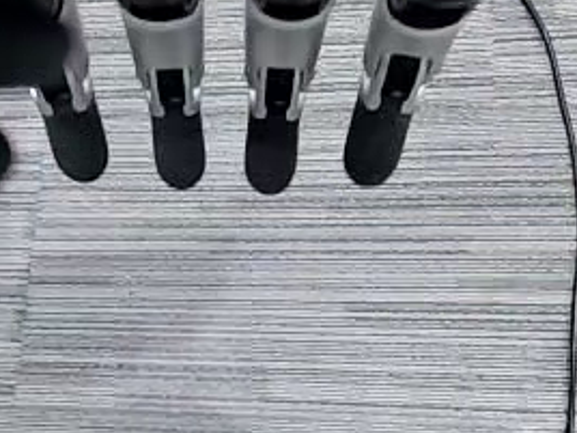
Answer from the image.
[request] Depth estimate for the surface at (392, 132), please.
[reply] 0.179 m.
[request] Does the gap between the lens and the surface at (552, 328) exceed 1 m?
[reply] No.
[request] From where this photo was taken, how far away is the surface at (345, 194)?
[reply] 0.633 m.
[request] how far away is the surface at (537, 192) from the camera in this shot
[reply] 0.630 m.
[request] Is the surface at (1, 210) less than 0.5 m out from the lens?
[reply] No.
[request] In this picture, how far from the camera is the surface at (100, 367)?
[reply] 0.588 m.
